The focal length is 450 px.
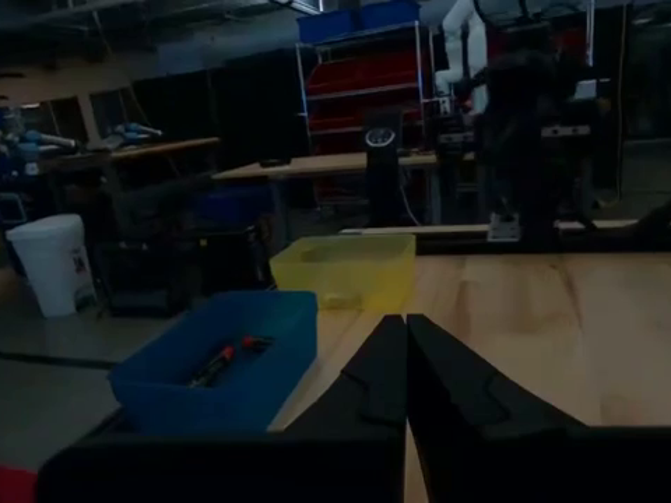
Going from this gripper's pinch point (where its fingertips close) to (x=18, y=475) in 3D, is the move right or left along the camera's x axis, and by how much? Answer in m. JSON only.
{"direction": "left", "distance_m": 0.204}

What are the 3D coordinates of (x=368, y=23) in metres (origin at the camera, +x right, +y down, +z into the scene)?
(0.265, -1.810, 3.579)

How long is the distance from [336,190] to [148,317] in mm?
1862

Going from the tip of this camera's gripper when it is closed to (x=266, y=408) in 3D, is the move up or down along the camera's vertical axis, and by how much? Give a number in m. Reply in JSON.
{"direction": "down", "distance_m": 0.111}

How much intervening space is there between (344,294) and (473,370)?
1.678ft

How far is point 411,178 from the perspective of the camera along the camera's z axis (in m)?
3.282

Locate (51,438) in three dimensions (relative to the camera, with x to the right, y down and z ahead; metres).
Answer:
(-1.094, 0.721, 1.801)

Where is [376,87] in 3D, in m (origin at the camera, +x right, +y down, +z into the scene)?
(0.345, -1.351, 3.719)

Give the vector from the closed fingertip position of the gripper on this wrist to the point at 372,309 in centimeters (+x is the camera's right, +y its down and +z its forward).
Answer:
(3.1, 5.4, 47.0)

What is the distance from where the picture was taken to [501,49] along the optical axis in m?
0.528

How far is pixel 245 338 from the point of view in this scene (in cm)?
52.4

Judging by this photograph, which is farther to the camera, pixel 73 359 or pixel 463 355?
pixel 73 359

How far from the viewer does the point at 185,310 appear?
9.422 ft

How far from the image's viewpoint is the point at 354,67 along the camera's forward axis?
12.246 feet

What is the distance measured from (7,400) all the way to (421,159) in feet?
8.210

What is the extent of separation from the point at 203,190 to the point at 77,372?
182.4 centimetres

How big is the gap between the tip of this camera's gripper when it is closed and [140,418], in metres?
0.348

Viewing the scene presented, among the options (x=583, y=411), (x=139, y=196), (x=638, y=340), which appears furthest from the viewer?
(x=139, y=196)

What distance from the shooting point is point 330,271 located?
579 millimetres

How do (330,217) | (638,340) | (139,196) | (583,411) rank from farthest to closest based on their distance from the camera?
(330,217) > (139,196) > (638,340) > (583,411)

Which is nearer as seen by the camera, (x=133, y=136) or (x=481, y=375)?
(x=481, y=375)

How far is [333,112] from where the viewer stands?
3889mm

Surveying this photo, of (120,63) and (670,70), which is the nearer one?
(670,70)

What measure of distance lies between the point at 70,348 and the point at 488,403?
2.969 meters

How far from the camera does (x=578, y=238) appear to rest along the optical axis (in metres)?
0.687

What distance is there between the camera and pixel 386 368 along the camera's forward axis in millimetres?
75

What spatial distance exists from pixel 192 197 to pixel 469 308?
3503mm
